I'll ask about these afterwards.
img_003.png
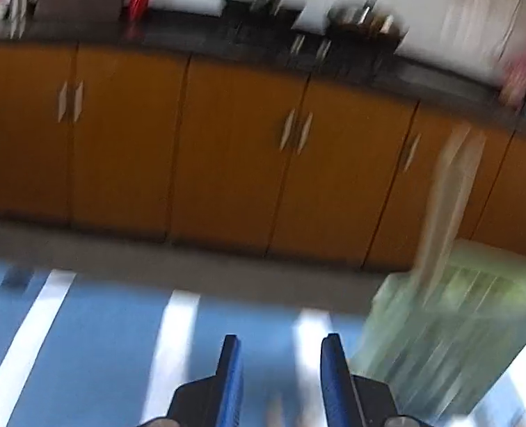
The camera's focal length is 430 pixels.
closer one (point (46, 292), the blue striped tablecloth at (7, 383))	The blue striped tablecloth at (7, 383)
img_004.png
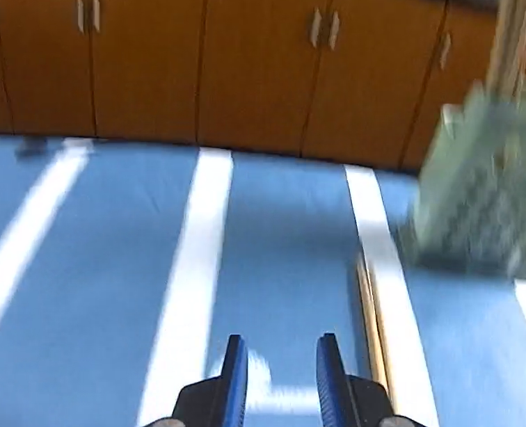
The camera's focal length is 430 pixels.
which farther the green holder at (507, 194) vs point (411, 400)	The green holder at (507, 194)
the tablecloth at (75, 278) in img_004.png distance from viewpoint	25 cm
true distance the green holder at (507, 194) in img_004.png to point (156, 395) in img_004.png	25 cm
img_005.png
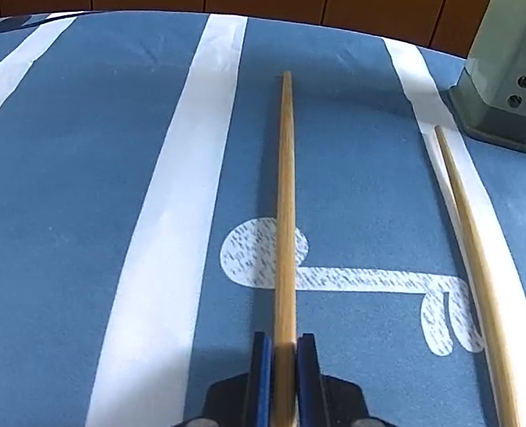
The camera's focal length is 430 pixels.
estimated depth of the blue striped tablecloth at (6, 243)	14 cm
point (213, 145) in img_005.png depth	19 cm
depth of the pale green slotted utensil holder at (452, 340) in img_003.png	28 cm
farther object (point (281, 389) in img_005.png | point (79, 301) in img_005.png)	Point (79, 301) in img_005.png
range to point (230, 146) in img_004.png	151 cm
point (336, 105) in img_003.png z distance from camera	132 cm
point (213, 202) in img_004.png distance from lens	33 cm
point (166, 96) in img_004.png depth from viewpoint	139 cm
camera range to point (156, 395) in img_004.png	20 cm
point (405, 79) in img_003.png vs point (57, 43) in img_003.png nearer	Point (57, 43) in img_003.png
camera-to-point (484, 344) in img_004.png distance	25 cm
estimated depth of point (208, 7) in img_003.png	166 cm
